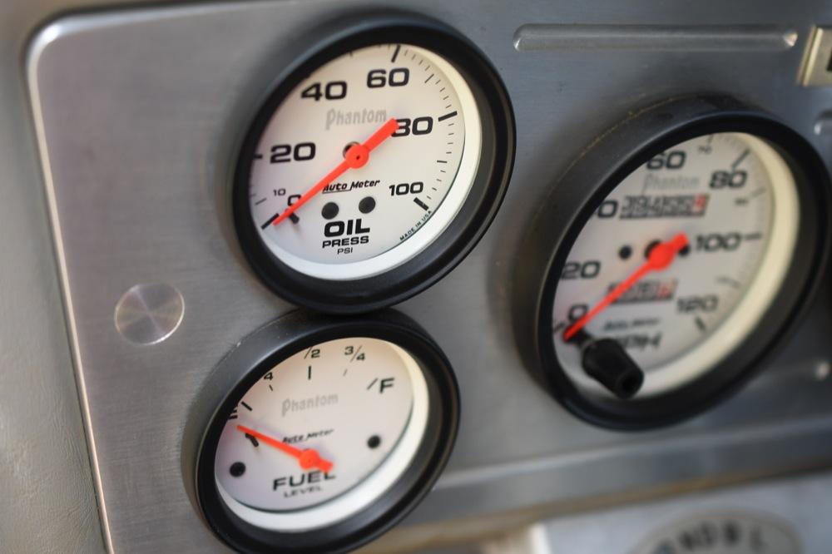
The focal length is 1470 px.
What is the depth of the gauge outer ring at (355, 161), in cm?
33.7
